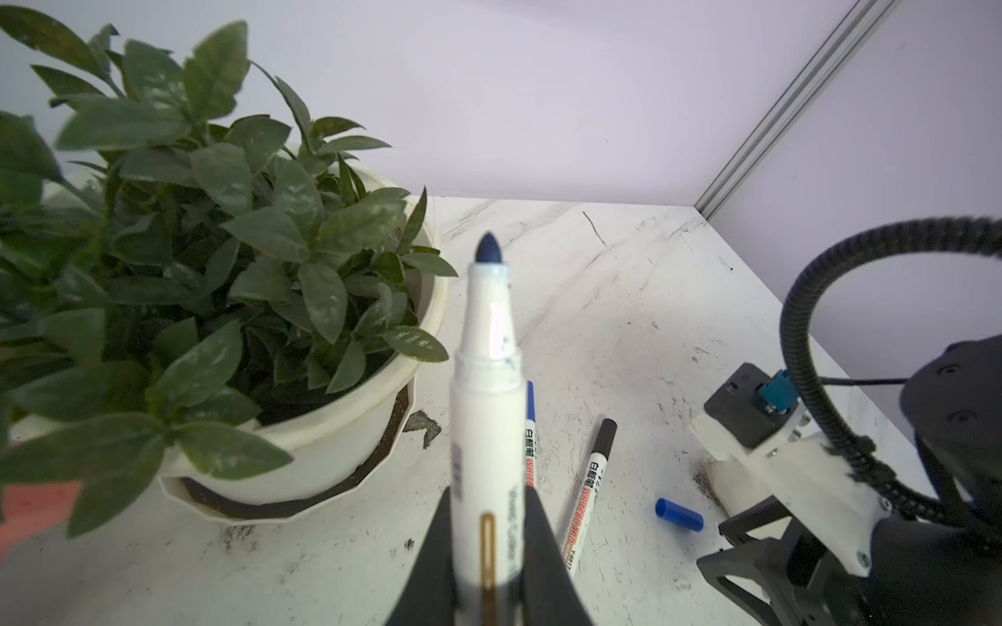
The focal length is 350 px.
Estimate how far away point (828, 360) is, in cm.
49.2
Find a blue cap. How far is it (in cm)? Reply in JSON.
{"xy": [669, 512], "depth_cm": 27.8}
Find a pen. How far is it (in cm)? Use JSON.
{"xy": [607, 431], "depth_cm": 30.5}
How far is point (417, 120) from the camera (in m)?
0.396
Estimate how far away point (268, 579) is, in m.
0.198
